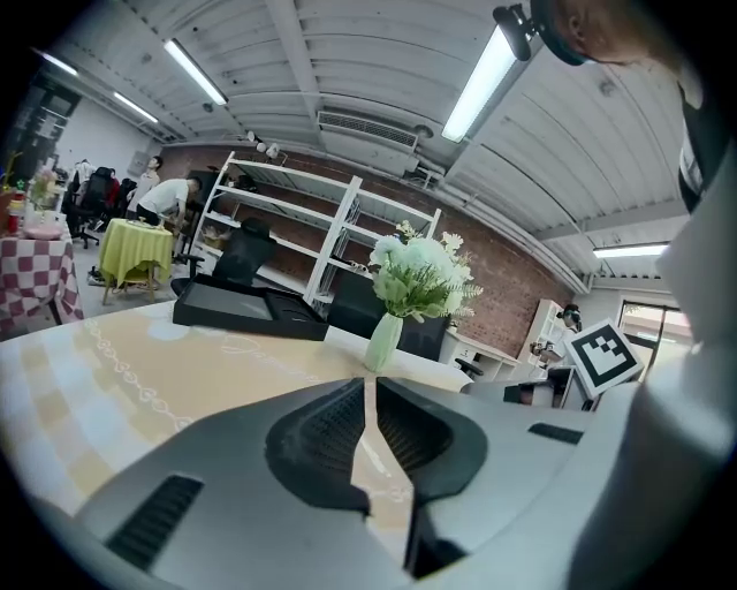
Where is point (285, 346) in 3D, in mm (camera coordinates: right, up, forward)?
(-157, -98, 303)

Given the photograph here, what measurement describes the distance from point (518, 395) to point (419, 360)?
421mm

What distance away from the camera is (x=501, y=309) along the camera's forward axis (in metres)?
2.530

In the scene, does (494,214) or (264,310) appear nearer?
(264,310)

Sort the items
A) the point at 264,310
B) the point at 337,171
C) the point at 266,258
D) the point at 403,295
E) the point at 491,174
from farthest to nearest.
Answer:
the point at 337,171 → the point at 491,174 → the point at 266,258 → the point at 264,310 → the point at 403,295

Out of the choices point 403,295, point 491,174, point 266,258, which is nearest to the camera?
point 403,295

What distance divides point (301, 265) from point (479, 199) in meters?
3.014

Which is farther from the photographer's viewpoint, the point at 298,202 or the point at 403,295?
the point at 298,202

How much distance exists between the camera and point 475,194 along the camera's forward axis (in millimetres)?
2255

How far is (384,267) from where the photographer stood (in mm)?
354

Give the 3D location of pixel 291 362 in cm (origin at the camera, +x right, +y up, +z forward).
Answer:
(-12.7, -11.3, 26.5)

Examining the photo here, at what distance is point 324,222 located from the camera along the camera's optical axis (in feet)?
6.644

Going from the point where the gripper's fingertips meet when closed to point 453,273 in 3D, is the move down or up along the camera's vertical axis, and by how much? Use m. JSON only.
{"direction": "up", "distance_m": 0.092}

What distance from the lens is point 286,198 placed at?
2.346 meters

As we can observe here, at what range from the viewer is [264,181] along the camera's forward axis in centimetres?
225.5

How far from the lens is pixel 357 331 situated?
1531mm

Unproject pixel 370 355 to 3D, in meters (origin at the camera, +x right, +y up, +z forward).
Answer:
(0.004, -0.125, 0.346)

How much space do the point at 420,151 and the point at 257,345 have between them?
2.825 m

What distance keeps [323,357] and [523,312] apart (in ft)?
11.989

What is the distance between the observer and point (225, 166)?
5.518 feet

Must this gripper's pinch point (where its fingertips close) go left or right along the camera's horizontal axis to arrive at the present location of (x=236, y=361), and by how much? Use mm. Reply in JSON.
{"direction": "left", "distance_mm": 194}

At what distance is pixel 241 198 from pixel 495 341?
465.2cm

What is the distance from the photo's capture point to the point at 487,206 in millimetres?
1983

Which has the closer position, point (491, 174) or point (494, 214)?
point (491, 174)

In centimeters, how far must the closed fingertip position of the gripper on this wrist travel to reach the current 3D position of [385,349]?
23.6

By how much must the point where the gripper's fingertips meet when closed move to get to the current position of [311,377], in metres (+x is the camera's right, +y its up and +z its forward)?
(-0.098, -0.077, 0.142)

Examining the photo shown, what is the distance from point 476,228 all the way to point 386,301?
9.439 feet
